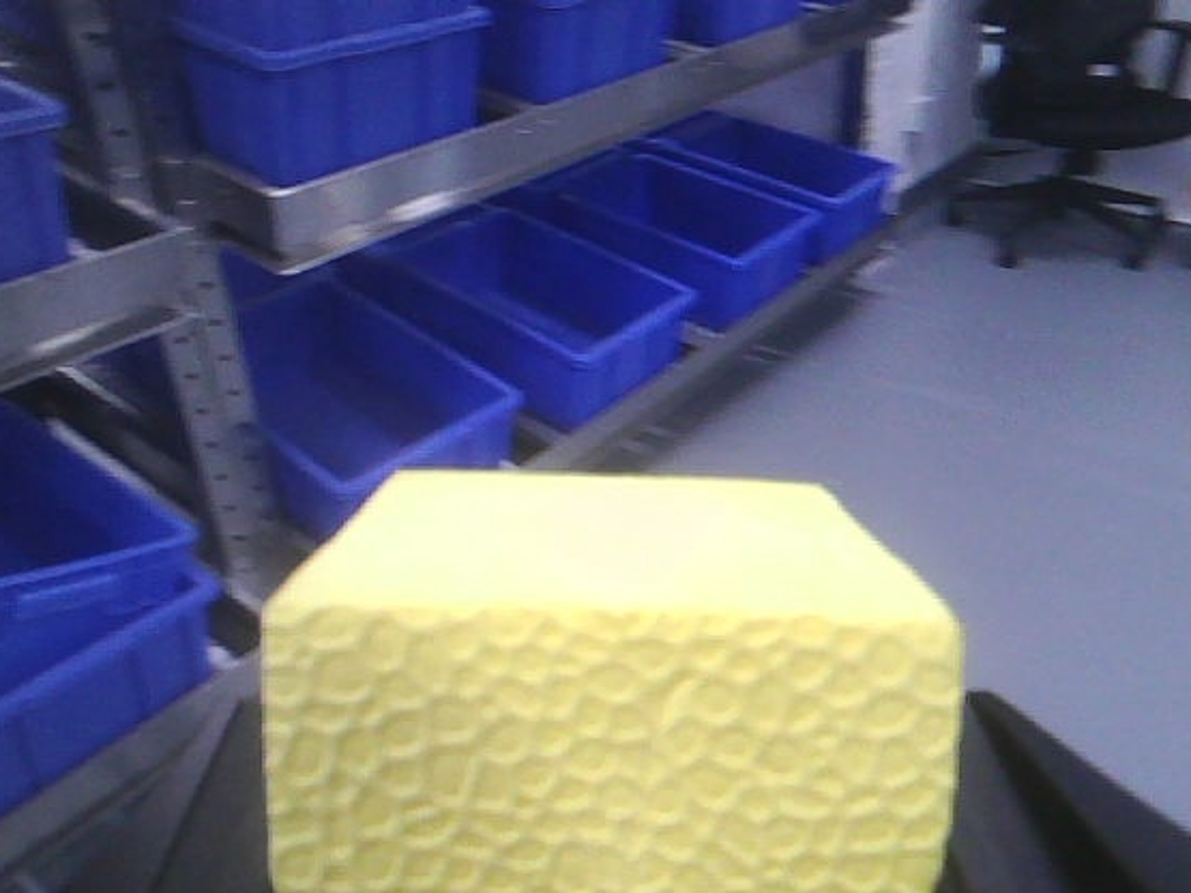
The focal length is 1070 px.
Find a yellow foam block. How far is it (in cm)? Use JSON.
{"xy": [612, 739], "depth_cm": 8.1}
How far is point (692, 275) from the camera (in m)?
2.198
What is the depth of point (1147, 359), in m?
2.353
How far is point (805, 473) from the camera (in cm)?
202.1
